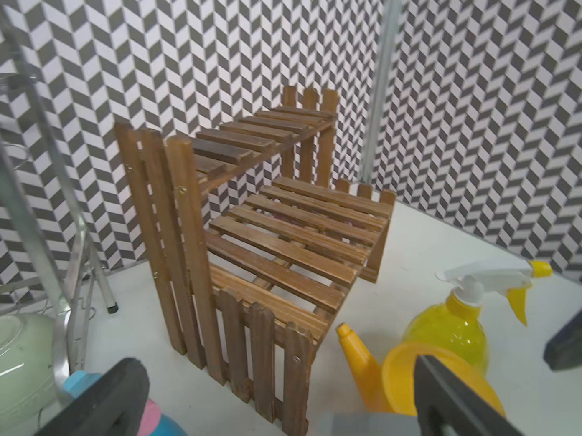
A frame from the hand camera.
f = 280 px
In this picture, the yellow watering can is left of the gripper or right?
(A) left
(B) right

(B) right

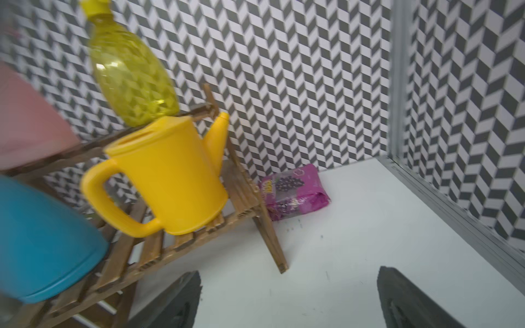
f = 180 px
In this picture, the yellow watering can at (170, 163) is left of the gripper or right?
(A) right
(B) left

(B) left

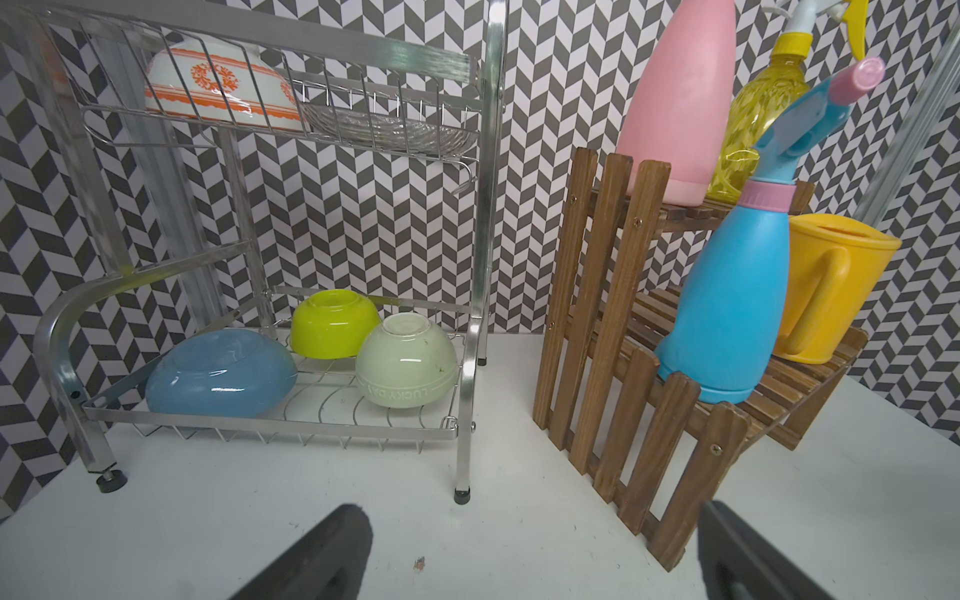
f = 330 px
In this picture, the pink spray bottle is left of the gripper or right?
(A) left
(B) right

(B) right

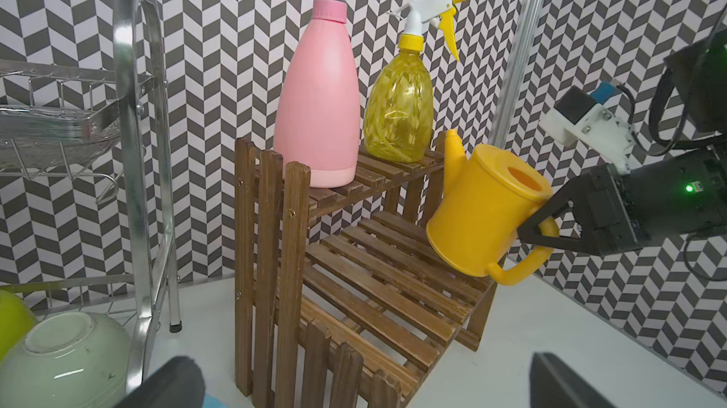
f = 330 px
In this picture, the pink spray bottle is left of the gripper or right?
(A) right
(B) left

(B) left

